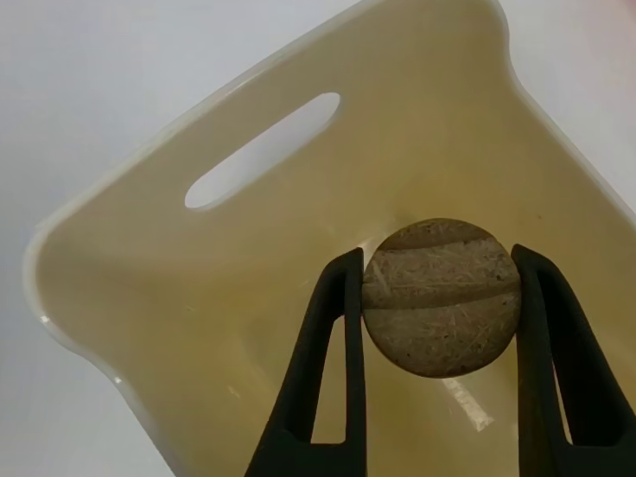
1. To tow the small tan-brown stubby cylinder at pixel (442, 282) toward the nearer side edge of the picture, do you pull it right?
yes
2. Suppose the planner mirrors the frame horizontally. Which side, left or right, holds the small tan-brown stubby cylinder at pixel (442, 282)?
left
